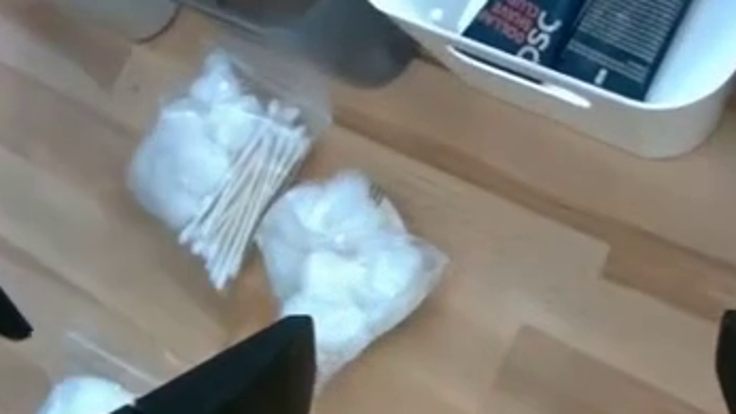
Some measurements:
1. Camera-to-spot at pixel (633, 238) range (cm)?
26.7
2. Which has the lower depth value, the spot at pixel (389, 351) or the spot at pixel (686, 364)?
spot at pixel (686, 364)
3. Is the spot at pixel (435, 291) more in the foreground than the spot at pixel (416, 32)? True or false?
False
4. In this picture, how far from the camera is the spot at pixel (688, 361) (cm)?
24.7
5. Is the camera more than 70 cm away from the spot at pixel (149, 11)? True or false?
False
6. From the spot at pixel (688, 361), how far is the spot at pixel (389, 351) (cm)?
12.5
